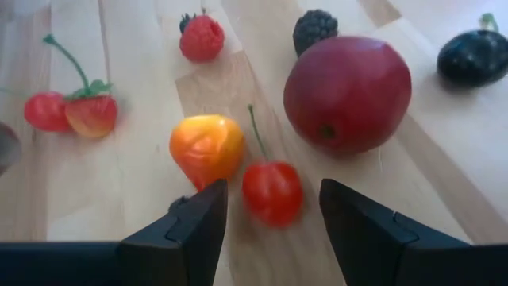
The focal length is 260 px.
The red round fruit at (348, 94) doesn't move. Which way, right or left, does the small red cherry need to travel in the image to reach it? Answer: right
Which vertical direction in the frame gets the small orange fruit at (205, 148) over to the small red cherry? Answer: down
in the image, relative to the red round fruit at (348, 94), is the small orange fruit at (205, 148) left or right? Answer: left
